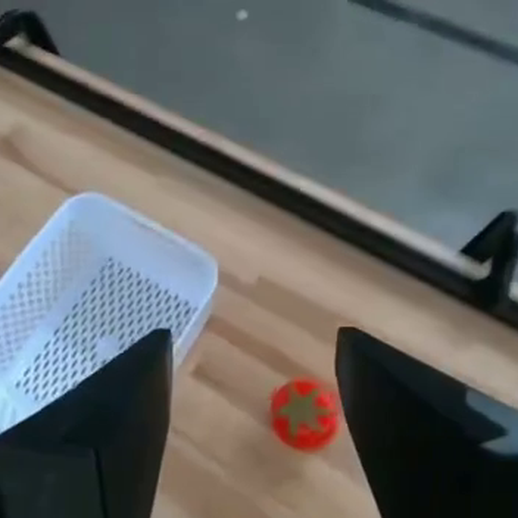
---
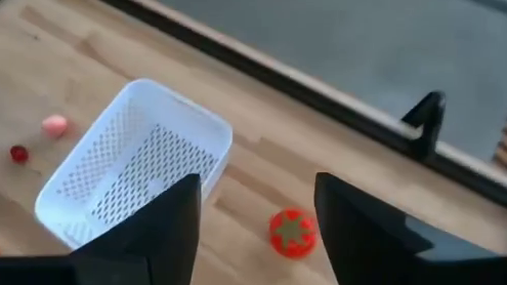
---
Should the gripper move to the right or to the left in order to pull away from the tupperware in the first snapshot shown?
right
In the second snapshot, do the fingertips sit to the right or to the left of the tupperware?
right
